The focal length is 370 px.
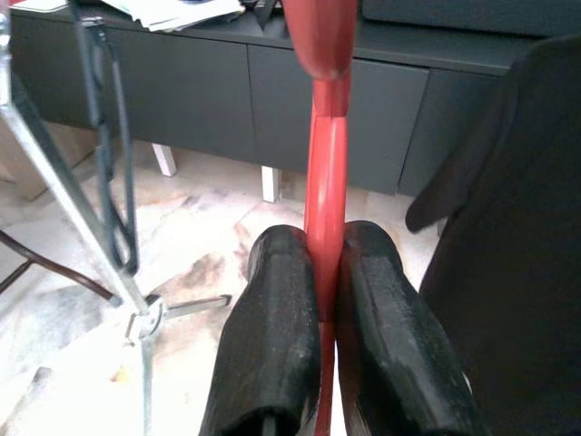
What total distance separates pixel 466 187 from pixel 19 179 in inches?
50.90

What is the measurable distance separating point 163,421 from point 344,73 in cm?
87.1

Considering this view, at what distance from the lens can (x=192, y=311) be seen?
78.7cm

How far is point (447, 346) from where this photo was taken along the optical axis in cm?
6.0

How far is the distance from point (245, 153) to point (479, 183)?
653 mm

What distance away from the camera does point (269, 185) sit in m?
1.157

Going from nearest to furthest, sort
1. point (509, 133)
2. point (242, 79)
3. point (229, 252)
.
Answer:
point (509, 133)
point (242, 79)
point (229, 252)

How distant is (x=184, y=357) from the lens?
0.855m

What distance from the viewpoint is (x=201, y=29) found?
79.7 centimetres

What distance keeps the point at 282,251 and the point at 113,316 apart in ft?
3.249

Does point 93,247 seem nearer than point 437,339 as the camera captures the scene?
No

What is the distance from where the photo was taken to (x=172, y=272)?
1.014 meters

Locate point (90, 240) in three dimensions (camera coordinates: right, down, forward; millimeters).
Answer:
(-248, 28, 450)

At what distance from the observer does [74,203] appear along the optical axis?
41.6 cm

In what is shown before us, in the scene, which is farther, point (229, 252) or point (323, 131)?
point (229, 252)

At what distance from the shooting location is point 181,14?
78.5 centimetres

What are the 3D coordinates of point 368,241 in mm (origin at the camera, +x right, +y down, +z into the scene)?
(17, 6, 85)

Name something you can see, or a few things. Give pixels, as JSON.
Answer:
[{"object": "red hanger", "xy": [325, 183]}]
